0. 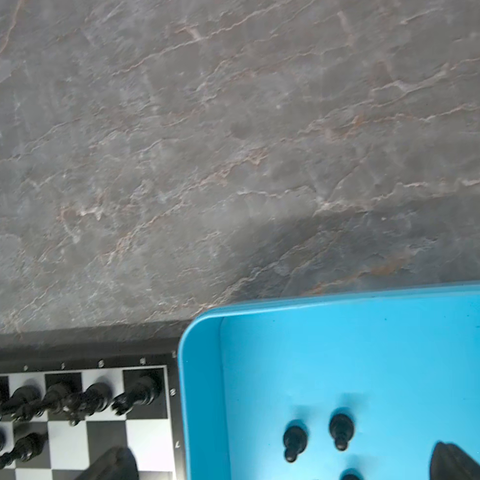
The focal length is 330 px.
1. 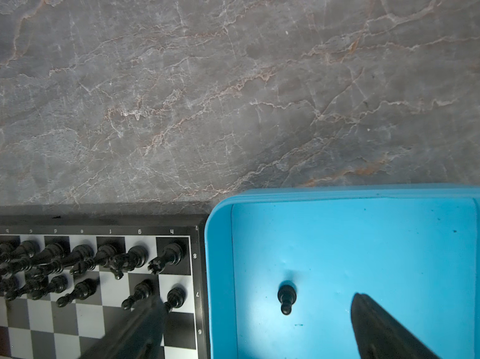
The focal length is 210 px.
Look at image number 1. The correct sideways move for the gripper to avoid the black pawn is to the right.
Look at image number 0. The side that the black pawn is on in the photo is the right.
